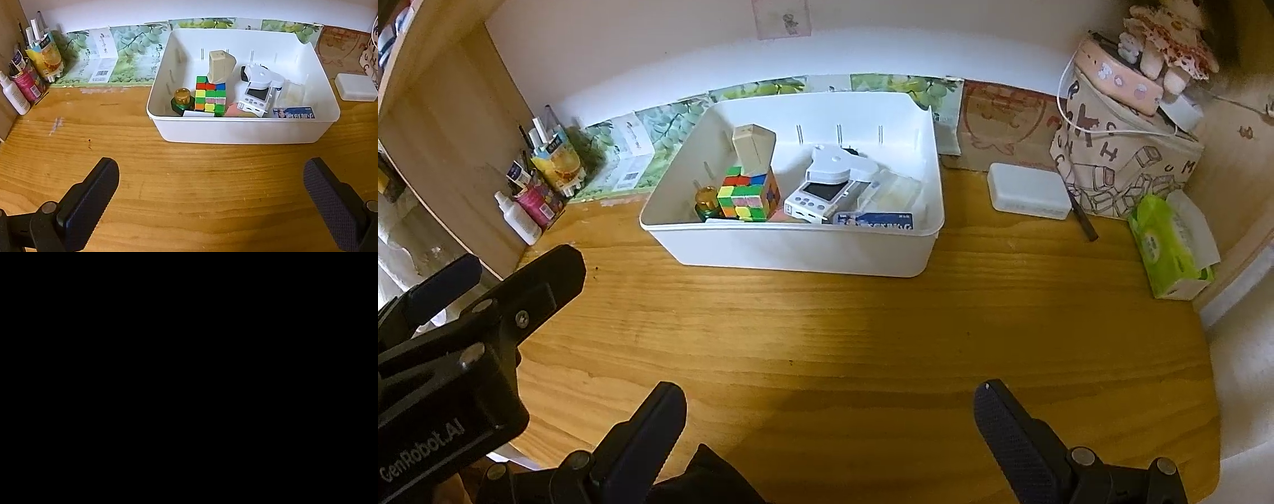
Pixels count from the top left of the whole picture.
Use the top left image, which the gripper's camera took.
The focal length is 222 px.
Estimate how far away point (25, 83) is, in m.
0.410
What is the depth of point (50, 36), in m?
0.442
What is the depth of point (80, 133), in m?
0.398
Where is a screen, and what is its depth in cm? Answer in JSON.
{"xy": [256, 93], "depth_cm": 42.0}
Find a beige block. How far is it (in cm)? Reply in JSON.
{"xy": [221, 68], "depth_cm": 37.5}
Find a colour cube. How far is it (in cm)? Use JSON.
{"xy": [210, 94], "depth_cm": 38.8}
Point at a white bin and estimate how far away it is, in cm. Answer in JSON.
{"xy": [237, 131], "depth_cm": 34.1}
